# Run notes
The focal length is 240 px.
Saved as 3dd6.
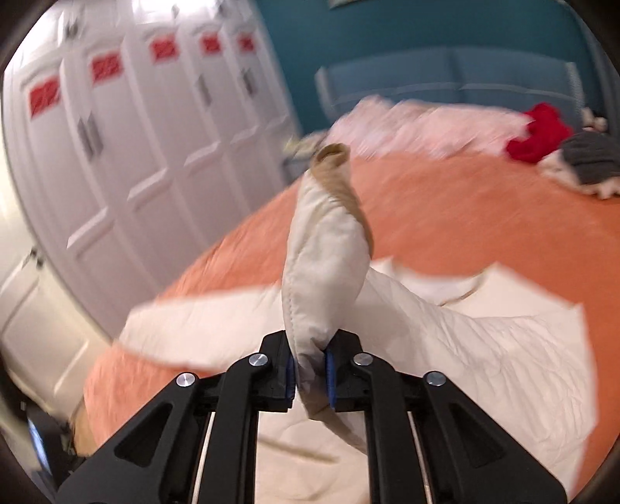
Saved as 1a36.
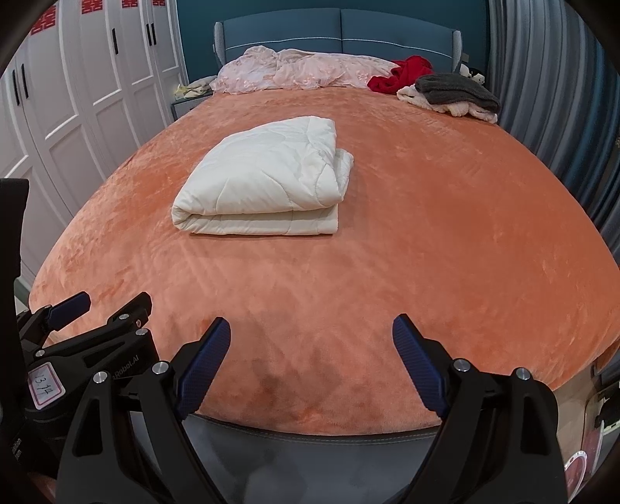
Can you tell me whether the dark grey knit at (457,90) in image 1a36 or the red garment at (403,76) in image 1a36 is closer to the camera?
dark grey knit
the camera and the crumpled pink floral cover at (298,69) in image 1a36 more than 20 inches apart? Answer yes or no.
Yes.
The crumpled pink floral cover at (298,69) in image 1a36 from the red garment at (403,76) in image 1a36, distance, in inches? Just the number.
24.1
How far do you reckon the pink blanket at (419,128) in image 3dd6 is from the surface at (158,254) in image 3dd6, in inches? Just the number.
58.6
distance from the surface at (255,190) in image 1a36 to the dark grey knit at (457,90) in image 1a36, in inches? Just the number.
43.6
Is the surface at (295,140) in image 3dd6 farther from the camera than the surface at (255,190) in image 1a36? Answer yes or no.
Yes.
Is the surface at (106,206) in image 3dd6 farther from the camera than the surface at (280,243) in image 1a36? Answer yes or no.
Yes.
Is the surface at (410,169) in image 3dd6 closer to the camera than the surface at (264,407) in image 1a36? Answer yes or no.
No.
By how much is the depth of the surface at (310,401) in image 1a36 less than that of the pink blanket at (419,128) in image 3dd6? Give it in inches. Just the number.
29.8
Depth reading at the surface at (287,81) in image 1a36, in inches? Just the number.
44.2
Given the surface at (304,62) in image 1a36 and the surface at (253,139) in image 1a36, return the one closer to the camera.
surface at (253,139) in image 1a36
